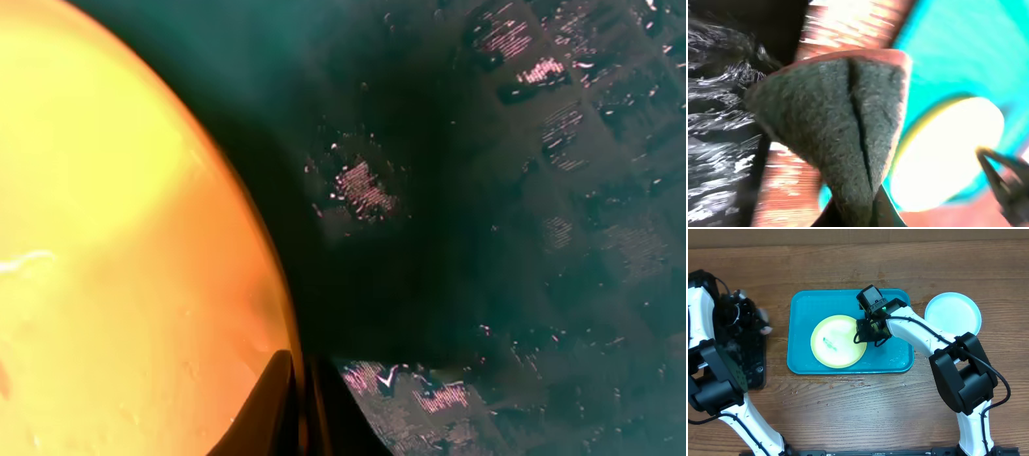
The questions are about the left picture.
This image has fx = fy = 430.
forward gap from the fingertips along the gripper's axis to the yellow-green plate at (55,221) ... 2.3cm
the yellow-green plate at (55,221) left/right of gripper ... Left
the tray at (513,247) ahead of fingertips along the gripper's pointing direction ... 0.6cm
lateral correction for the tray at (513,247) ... 4.5cm right
